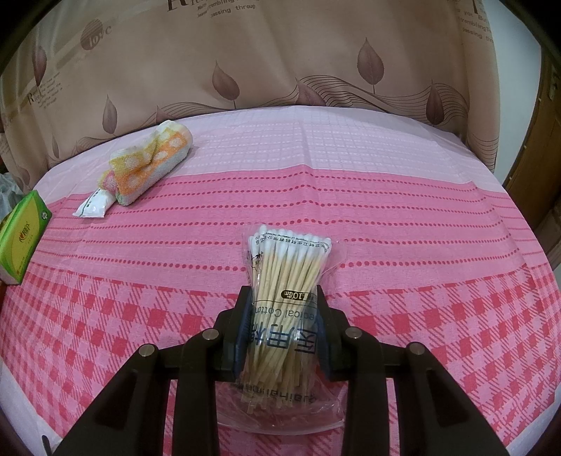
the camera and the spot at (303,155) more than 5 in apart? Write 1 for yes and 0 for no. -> 1
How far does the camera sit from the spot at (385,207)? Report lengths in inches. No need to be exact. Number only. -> 7
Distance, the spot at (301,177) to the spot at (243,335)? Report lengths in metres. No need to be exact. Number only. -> 0.16
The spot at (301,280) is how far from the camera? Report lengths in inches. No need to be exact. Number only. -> 4
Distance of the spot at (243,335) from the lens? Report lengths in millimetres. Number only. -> 81
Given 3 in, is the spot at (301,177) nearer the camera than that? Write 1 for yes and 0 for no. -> 0
